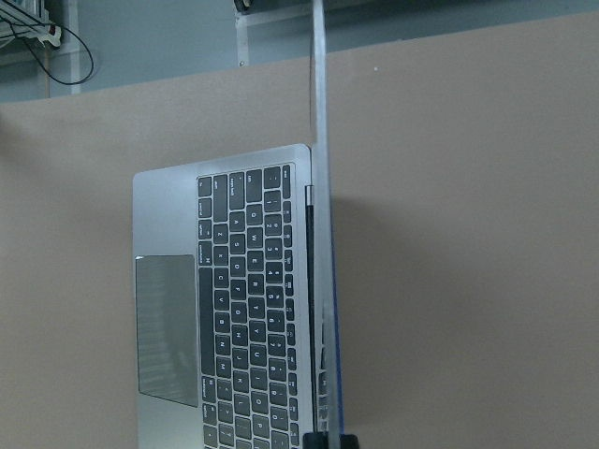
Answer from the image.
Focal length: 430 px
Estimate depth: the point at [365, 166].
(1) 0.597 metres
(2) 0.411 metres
2
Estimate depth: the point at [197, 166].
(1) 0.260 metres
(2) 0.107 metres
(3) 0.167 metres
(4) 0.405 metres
4
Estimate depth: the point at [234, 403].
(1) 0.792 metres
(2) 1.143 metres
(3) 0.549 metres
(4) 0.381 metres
4
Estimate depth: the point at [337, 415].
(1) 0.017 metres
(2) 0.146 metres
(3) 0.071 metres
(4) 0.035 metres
2
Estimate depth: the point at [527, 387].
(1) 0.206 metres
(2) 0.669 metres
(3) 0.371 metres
3
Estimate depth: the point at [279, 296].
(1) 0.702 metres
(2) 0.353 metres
2
